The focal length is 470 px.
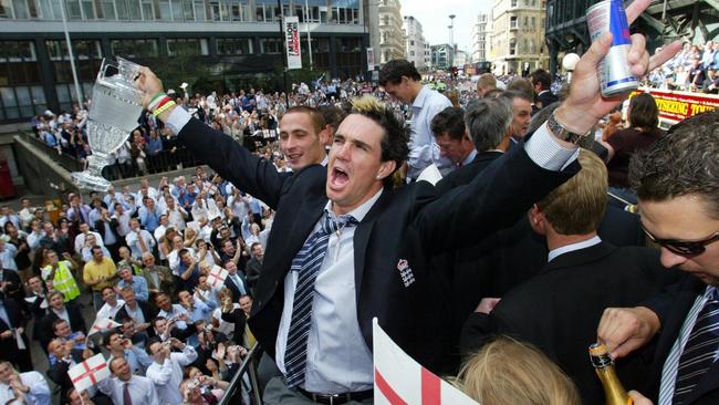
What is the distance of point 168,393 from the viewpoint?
243 inches

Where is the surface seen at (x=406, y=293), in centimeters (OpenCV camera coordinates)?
(19, 37, 189)

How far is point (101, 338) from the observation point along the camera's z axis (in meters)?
6.68

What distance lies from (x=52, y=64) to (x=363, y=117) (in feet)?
123

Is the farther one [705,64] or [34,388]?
[705,64]

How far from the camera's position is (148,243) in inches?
420

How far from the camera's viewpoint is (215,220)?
34.8 ft

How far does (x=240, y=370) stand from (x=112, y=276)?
7963 millimetres

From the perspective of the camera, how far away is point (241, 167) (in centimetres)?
264

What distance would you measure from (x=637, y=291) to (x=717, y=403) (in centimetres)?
66

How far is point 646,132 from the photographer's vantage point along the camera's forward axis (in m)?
3.71

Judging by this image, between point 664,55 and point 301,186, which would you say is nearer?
point 664,55

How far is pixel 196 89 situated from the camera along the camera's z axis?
3562cm

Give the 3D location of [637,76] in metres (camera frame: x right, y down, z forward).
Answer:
(0.76, -0.34, 1.27)

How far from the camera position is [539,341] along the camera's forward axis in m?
1.66

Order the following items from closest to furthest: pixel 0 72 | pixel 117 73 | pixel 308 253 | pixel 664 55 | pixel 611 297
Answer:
pixel 664 55, pixel 611 297, pixel 308 253, pixel 117 73, pixel 0 72

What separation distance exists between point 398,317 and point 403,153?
80 cm

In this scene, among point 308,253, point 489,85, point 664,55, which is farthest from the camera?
point 489,85

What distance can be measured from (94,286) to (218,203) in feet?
12.8

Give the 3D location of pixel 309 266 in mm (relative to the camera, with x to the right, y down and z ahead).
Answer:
(-227, 287, 2102)

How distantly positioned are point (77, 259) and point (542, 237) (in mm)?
11449

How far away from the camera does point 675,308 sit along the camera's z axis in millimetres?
1544

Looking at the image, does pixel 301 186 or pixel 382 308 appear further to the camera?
pixel 301 186
